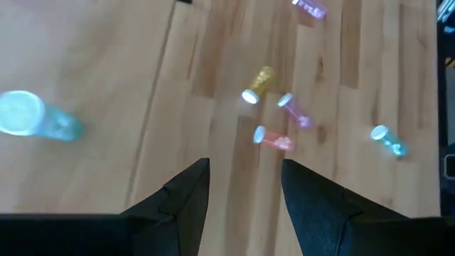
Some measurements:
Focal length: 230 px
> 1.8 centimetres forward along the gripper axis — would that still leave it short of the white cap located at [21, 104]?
Yes.
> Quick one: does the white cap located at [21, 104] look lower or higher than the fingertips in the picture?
In the picture, the white cap located at [21, 104] appears higher than the fingertips.
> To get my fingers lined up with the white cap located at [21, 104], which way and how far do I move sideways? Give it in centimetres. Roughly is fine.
Centering the tool tip on the white cap located at [21, 104] calls for a sideways translation of 13 centimetres left.
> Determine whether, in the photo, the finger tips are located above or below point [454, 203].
In the photo, the finger tips are above point [454, 203].
